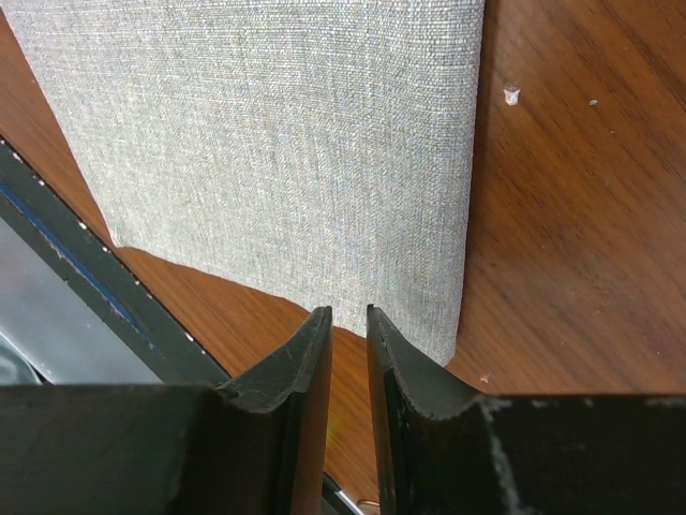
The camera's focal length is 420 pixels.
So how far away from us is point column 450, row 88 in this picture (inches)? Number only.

4.9

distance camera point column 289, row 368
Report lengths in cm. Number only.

8.9

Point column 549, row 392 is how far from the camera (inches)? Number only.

6.7

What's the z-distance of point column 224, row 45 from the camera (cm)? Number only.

15.6

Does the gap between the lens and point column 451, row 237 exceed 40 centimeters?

nope

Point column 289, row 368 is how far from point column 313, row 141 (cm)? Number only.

10.0

